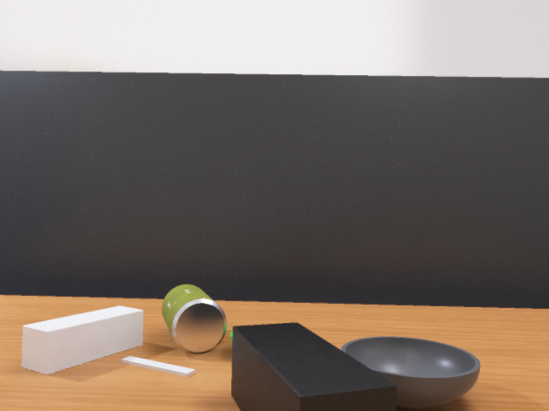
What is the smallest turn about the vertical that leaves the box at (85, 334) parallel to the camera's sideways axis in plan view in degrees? approx. 59°
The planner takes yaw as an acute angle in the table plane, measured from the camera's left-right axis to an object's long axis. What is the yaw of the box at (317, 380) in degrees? approx. 72°
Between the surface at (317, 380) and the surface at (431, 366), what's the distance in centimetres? approx. 23 cm
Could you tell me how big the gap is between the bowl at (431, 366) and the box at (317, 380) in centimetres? approx. 3 cm
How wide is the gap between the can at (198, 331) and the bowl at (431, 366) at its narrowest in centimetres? approx. 16 cm
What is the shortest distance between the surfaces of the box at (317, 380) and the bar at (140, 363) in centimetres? approx. 7 cm
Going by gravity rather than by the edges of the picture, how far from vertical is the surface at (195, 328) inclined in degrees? approx. 0°
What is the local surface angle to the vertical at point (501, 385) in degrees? approx. 90°
